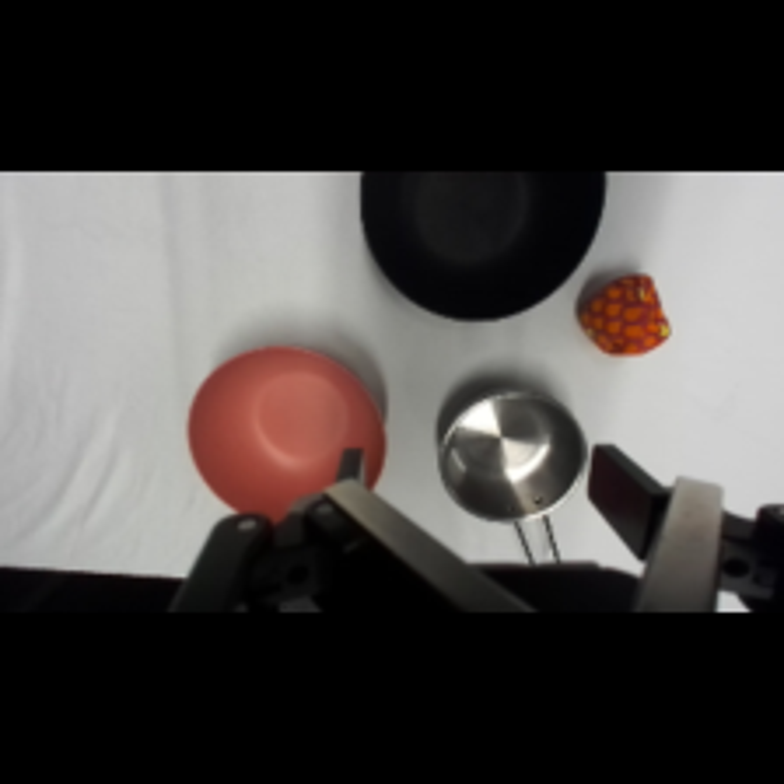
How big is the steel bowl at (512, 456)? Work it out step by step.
Real span ~ 12.8 cm
Edge pixels: (465, 505), (561, 409)
Apparent span = sqrt((561 - 465)**2 + (505 - 409)**2) = 136 px
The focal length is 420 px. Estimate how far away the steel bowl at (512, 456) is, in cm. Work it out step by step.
Distance from the camera = focal length * real span / apparent span = 420 * 12.8 / 136 = 39.5 cm
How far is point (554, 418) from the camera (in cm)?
39.6
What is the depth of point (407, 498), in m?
0.452
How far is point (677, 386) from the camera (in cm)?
40.6
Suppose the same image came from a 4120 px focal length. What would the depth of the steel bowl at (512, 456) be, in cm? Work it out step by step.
Distance from the camera = focal length * real span / apparent span = 4120 * 12.8 / 136 = 387.8 cm
